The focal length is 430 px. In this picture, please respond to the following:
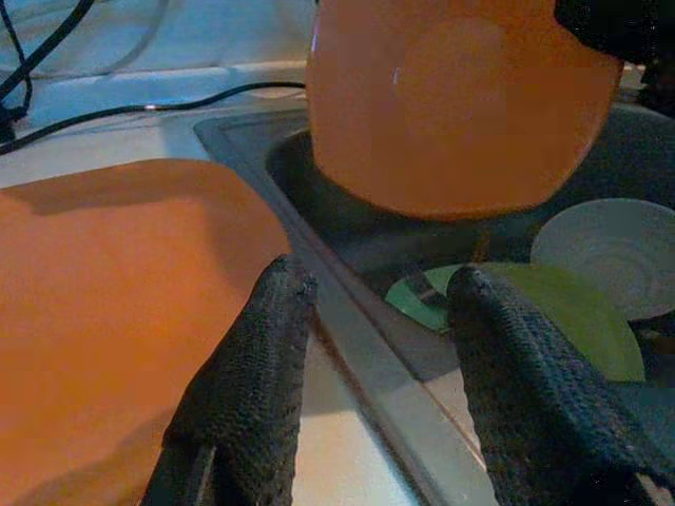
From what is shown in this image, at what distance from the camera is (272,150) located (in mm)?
350

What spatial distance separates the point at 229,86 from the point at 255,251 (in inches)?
11.74

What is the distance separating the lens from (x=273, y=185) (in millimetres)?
289

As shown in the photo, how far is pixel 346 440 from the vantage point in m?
0.14

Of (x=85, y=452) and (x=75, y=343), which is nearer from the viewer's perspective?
(x=85, y=452)

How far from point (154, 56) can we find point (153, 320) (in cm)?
33.5

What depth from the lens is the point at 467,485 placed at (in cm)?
12.7

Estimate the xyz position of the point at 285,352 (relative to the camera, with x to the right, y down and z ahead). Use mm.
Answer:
(-9, 15, 68)

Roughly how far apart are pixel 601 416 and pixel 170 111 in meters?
0.44

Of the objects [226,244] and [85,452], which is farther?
[226,244]

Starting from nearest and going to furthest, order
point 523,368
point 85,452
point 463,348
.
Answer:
point 523,368
point 463,348
point 85,452

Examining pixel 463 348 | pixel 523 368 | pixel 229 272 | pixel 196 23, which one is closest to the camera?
pixel 523 368

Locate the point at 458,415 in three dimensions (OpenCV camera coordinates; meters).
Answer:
(0.040, 0.053, 0.147)

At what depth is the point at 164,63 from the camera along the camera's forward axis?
41.1 cm

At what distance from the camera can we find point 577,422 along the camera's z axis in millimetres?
56

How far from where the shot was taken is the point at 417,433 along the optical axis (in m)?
0.14

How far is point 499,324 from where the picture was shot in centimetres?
7.4

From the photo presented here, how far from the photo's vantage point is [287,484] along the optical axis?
0.07 metres

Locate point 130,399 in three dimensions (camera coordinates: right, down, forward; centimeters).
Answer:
(-7.1, 4.6, 14.4)

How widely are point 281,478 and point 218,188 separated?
0.21 m

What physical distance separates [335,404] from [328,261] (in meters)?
0.08

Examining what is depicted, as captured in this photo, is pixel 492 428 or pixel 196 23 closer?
pixel 492 428
